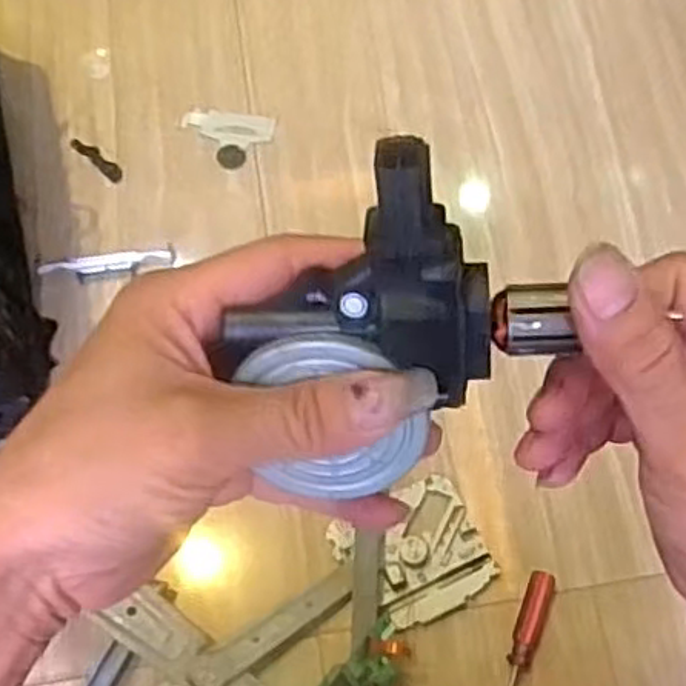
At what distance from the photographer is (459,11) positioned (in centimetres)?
103.5

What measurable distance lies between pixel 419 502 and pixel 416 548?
0.044 m

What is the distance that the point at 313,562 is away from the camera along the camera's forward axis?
771 mm

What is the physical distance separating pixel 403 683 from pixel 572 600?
160 millimetres

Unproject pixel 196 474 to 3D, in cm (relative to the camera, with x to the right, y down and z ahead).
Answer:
(-3.9, 3.7, 25.1)

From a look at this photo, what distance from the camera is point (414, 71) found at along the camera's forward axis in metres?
1.007

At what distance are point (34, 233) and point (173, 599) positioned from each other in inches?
15.68

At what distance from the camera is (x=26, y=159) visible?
98.3cm

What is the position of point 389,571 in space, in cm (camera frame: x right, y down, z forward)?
(4.1, 19.7, 74.7)

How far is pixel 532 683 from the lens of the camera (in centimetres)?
70.8

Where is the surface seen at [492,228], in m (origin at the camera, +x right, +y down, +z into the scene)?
(0.156, -0.112, 0.917)

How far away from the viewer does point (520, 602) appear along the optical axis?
0.738 m

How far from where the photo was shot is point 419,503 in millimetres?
781

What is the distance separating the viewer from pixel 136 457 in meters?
0.245

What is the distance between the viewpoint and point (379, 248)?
0.254 meters
